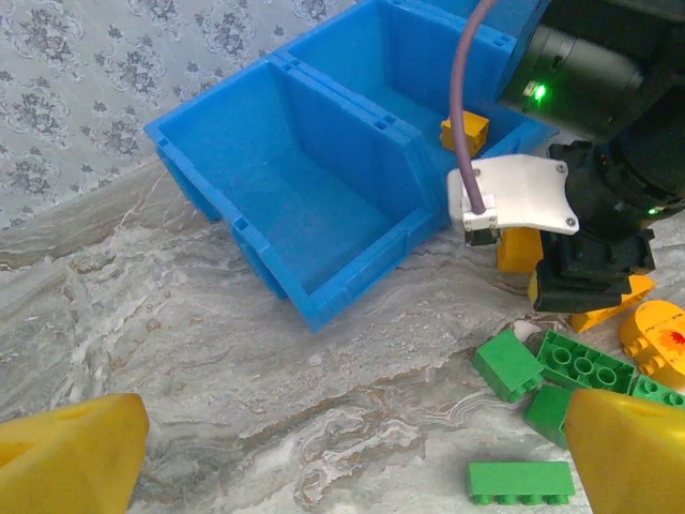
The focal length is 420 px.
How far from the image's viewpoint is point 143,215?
19.17 inches

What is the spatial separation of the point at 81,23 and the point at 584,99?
47.2 cm

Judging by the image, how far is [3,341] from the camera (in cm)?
41.6

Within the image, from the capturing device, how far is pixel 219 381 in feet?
1.193

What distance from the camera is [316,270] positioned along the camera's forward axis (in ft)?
1.342

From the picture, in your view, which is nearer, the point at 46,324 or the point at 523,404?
the point at 523,404

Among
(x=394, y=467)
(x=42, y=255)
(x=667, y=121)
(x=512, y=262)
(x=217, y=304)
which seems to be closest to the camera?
(x=667, y=121)

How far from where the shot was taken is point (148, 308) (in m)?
0.415

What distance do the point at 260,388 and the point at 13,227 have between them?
0.394m

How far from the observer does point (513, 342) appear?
0.317m

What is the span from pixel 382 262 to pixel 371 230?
0.246 feet

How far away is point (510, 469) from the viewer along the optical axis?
0.272 metres

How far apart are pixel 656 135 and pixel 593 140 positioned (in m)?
0.026

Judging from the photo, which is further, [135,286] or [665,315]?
[135,286]

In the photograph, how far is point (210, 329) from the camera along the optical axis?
0.393 metres

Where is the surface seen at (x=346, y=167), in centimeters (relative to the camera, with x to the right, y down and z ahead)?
(-0.2, -9.3, 43.5)

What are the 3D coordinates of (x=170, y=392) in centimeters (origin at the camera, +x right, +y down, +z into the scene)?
(-15.5, 11.7, 36.4)
